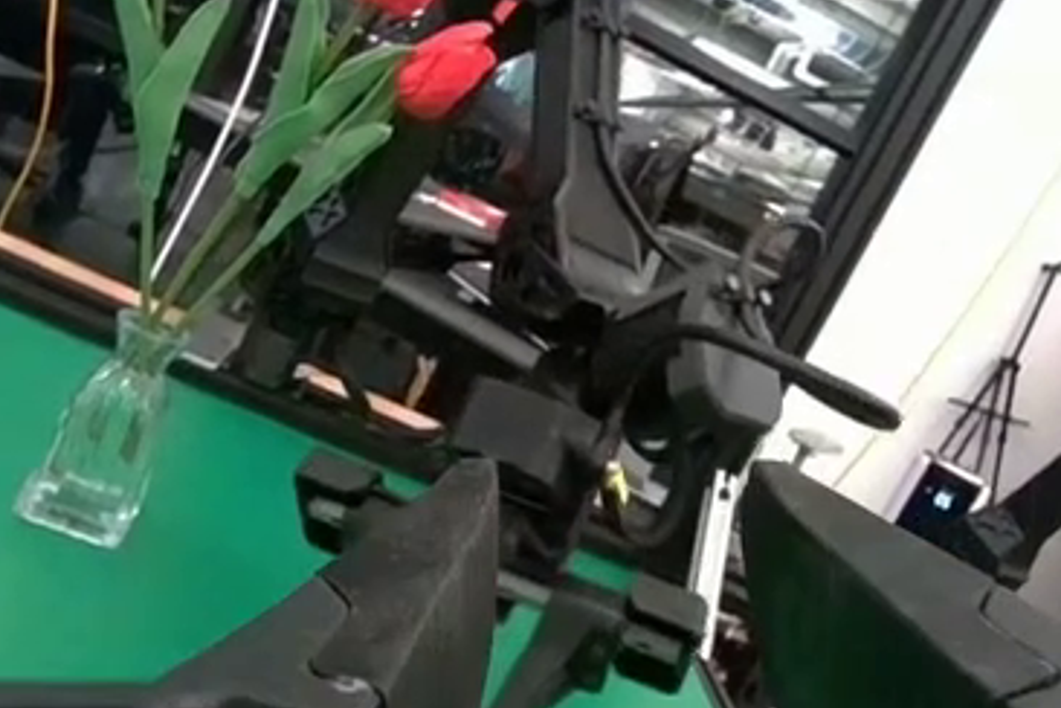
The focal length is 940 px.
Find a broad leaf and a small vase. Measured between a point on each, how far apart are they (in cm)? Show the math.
Broad leaf: at (140, 33), depth ≈ 37.5 cm
Small vase: at (82, 494), depth ≈ 46.9 cm
Offset across the image ≈ 21.0 cm
Depth offset = 46.9 − 37.5 = 9.4 cm
Distance = √(offset across the image² + depth offset²) = √(21.0² + 9.4²) = 23.0 cm
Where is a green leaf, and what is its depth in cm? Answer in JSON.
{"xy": [294, 79], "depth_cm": 39.4}
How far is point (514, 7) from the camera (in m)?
0.566
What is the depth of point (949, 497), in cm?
198.4
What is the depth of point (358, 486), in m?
0.396
